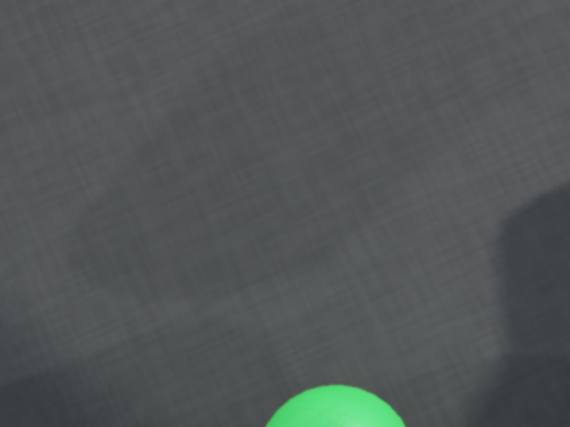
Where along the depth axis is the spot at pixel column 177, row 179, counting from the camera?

80.4 cm

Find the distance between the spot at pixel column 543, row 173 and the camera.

80.4 cm

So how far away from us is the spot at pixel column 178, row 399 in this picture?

77.8 cm

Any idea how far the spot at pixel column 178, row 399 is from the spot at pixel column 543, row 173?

19.7 cm

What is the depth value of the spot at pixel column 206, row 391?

77.9 cm

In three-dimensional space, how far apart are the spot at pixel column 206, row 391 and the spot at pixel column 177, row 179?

9.9 cm

